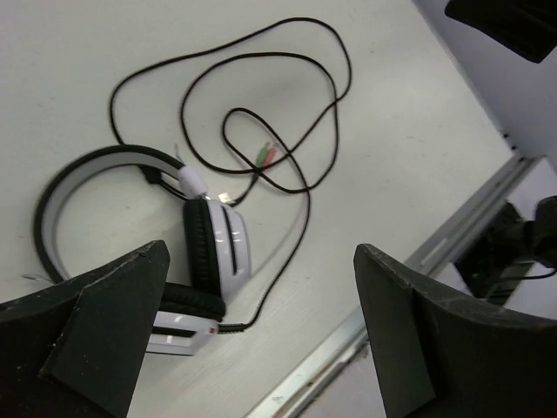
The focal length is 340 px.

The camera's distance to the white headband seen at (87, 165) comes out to 12.9 in.
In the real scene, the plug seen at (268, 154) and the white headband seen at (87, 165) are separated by 8.1 in, point to point.
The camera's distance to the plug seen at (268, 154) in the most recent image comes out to 17.1 in.
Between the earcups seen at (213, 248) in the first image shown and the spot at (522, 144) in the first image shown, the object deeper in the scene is the spot at (522, 144) in the first image shown.
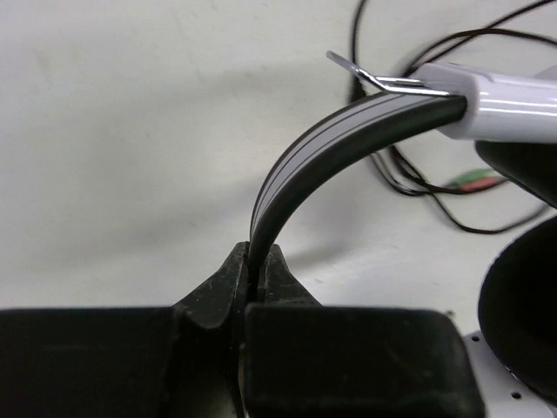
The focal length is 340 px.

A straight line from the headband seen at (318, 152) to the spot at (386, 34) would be 10.7 in long.
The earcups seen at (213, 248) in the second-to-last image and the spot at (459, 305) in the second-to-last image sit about 8.9 in from each other.
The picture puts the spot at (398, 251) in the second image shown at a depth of 12.8 in.
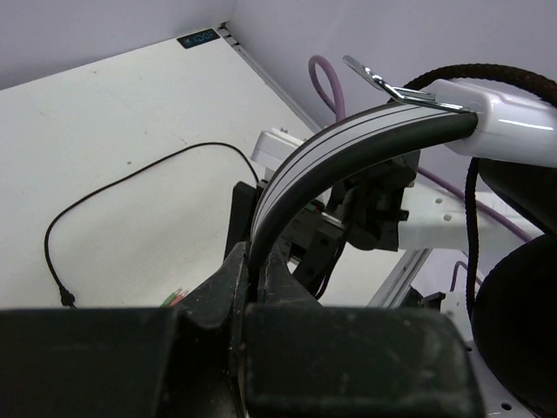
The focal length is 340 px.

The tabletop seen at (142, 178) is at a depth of 23.1 in.
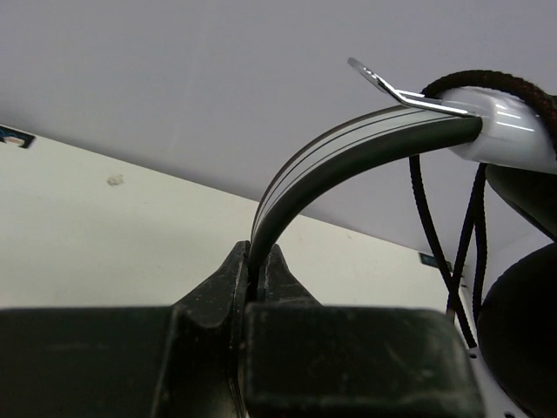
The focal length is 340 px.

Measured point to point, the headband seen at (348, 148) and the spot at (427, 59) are 19.2 in apart.
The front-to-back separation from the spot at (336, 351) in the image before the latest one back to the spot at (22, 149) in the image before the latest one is 19.6 in.
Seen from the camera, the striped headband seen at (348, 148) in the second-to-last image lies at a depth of 3.9 in.
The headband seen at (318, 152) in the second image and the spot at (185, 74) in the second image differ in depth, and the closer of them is the headband seen at (318, 152) in the second image.
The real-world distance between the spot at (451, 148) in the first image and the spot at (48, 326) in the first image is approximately 25.0 in.
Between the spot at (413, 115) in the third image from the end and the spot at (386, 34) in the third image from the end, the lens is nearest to the spot at (413, 115) in the third image from the end.
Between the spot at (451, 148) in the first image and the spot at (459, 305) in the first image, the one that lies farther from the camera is the spot at (451, 148) in the first image.
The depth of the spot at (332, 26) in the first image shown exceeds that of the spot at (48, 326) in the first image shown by 18.6 in.
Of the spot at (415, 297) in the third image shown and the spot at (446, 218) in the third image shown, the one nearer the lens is the spot at (446, 218) in the third image shown.
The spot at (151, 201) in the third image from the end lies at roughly 11.0 in from the camera.
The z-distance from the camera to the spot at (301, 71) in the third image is 32.1 in.
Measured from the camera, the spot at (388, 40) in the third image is 25.9 in away.
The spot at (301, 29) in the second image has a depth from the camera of 11.6 in.
